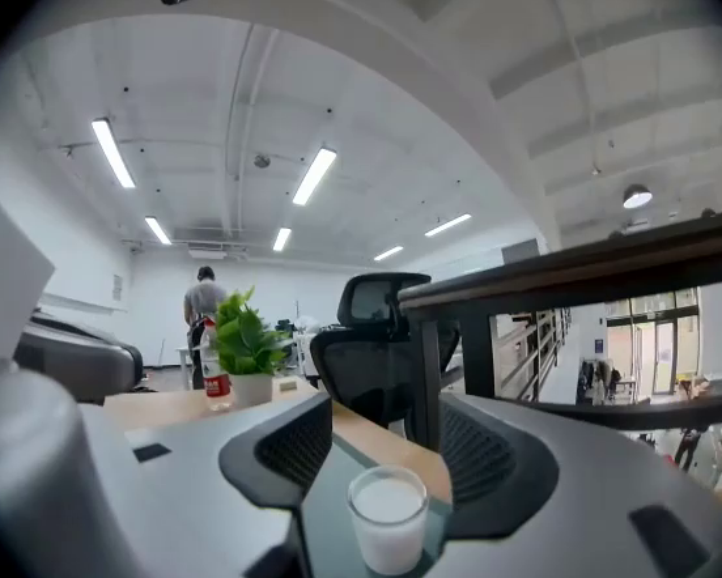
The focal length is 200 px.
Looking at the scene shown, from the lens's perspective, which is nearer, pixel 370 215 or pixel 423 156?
pixel 423 156

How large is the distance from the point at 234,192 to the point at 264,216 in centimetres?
126.7

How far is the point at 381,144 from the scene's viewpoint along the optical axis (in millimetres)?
2954

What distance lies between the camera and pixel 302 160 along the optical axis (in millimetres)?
3151

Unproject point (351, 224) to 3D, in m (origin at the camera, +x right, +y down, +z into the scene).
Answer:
(-0.304, -1.925, 5.754)

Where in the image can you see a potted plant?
(247,339)

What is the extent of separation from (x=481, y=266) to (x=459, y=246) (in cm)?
96.9

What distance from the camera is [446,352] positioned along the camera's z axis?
26.76 inches

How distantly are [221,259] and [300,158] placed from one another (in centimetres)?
380.9

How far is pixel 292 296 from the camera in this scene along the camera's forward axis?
234.50 inches

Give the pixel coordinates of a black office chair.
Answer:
[382, 321]

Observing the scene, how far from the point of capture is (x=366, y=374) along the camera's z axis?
1.866ft

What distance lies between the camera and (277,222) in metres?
5.188

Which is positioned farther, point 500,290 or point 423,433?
point 423,433

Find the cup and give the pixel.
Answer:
[387,522]

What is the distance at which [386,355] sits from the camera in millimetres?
551

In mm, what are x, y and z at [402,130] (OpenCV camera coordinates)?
(606, -2544, 2647)

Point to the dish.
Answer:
(330, 496)

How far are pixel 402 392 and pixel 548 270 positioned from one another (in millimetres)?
557

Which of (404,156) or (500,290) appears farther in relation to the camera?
(404,156)

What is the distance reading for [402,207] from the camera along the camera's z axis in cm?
495.0
